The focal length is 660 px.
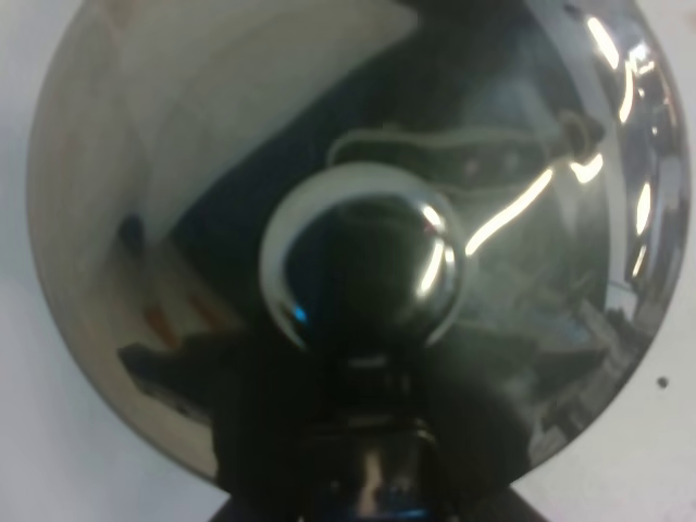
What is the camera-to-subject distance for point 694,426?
21.7cm

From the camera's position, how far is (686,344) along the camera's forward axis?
21.4 cm
